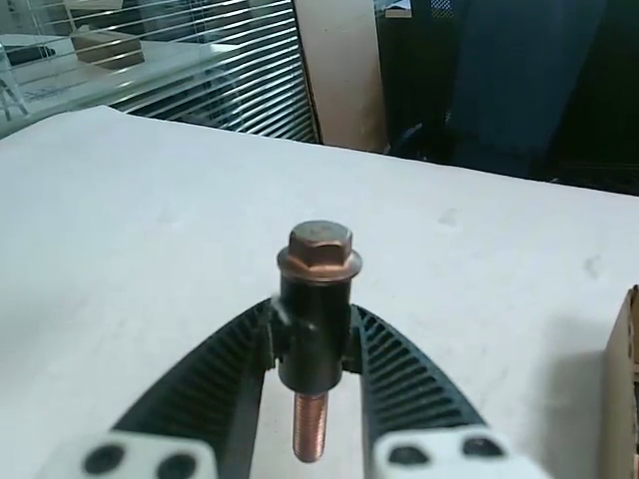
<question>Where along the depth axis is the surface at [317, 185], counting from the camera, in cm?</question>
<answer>43.5 cm</answer>
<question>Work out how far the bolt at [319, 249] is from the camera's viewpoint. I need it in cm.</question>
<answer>10.9 cm</answer>
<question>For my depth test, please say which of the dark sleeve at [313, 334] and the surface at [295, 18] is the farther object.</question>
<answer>the surface at [295, 18]</answer>
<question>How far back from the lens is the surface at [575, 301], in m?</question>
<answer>0.280 m</answer>
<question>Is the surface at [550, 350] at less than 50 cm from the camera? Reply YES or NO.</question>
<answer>YES</answer>
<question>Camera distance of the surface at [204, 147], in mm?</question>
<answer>530 mm</answer>
